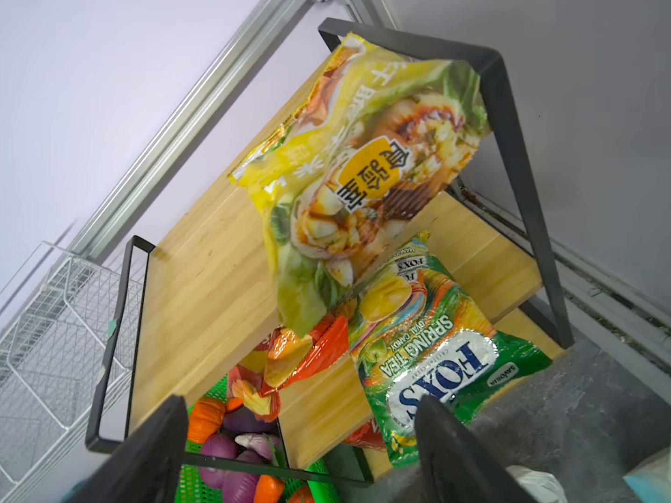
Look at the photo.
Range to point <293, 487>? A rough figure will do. roughly 49 cm
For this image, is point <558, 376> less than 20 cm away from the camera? no
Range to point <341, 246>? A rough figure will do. roughly 13 cm
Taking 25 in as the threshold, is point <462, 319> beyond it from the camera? no
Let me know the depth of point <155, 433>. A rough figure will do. roughly 7 cm
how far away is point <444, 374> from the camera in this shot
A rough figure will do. roughly 26 cm
